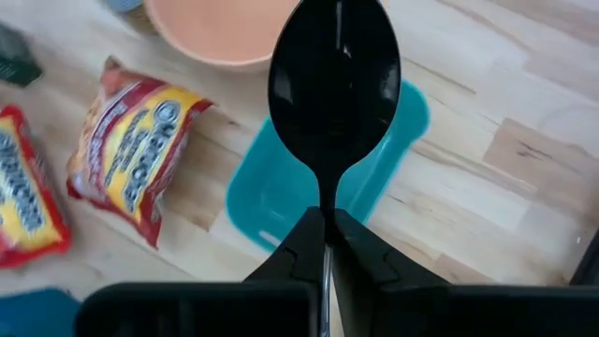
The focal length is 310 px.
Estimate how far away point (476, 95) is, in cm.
26.9
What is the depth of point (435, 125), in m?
0.271
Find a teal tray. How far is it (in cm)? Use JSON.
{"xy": [273, 187], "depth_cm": 28.0}
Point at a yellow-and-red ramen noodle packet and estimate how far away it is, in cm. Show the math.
Location: (144, 110)
Endpoints: (108, 210), (159, 80)
Span in pixels = sqrt((159 - 108)^2 + (210 - 80)^2) = 140 px
Physical span: about 12.1 cm
Depth = focal length * physical span / span in pixels = 310 * 12.1 / 140 = 26.8 cm
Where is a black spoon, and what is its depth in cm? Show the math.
Location: (335, 73)
Endpoints: (272, 121), (390, 121)
Span in pixels = 390 - 272 = 118 px
Physical span: about 3.7 cm
Depth = focal length * physical span / span in pixels = 310 * 3.7 / 118 = 9.7 cm
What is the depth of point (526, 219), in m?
0.260
